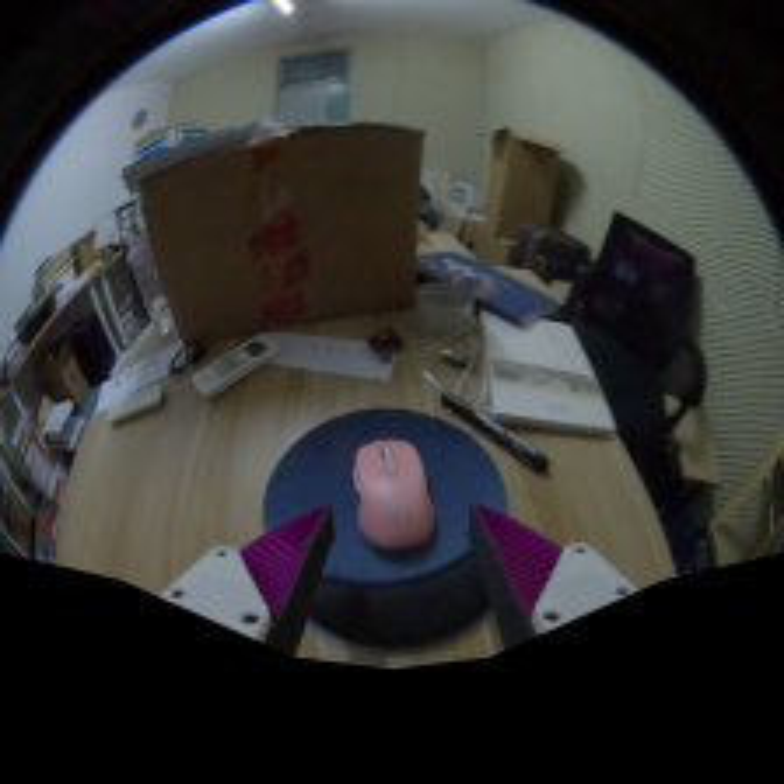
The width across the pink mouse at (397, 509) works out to 5.1 centimeters.
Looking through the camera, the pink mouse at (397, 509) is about 22.4 centimeters away.
